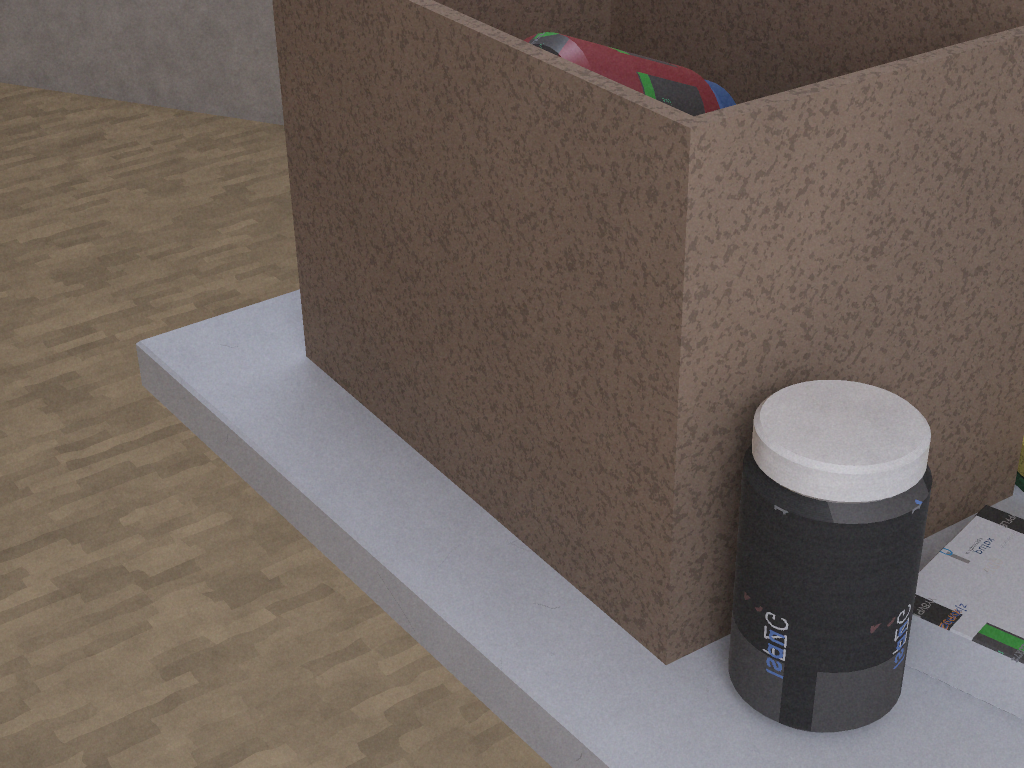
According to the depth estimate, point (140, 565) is 2174 millimetres from the camera.
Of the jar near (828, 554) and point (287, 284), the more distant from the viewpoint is point (287, 284).
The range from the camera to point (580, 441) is 599 millimetres.
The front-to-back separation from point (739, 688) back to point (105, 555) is 1625 millimetres.
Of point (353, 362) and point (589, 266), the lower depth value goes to point (589, 266).
